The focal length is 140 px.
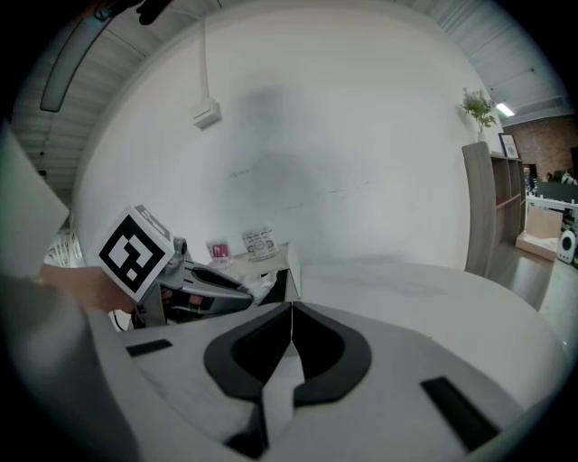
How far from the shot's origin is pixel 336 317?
0.077 m

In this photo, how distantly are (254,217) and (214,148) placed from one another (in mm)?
273

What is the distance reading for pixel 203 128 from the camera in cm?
36.2

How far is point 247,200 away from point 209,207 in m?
0.140

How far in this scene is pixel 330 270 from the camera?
12.10 inches

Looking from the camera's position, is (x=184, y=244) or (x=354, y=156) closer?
(x=184, y=244)

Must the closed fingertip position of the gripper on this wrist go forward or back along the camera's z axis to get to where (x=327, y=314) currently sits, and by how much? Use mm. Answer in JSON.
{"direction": "back", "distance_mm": 25}

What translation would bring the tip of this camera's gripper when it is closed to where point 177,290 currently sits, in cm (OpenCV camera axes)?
(-11.2, 0.7, 0.6)

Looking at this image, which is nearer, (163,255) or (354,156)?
(163,255)

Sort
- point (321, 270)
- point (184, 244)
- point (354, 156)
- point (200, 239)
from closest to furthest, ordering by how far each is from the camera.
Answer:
point (184, 244), point (321, 270), point (354, 156), point (200, 239)

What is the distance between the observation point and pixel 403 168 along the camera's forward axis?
340 millimetres

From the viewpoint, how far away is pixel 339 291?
235 millimetres

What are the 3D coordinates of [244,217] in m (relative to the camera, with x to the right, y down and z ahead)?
(-0.147, -0.049, 0.416)

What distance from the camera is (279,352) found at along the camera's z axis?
0.269 feet

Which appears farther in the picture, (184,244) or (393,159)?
(393,159)

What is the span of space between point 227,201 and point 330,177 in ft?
1.072

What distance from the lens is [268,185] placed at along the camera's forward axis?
39.1 cm

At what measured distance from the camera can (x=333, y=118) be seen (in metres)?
0.331

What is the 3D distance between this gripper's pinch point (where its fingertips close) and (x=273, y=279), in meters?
0.104

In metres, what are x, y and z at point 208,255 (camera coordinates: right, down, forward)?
(-0.306, 0.086, 0.459)

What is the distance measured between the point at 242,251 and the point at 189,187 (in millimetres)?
305

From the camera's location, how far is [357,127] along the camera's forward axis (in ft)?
1.082

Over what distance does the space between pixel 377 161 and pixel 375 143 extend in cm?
6.1

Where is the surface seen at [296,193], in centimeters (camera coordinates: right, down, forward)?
(1.7, -11.4, 39.0)

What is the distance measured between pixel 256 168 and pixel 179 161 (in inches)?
12.84

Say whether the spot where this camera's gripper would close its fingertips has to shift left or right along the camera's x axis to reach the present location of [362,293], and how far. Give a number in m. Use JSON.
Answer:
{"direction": "right", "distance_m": 0.131}

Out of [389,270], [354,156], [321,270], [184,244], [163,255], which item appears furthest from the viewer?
[354,156]
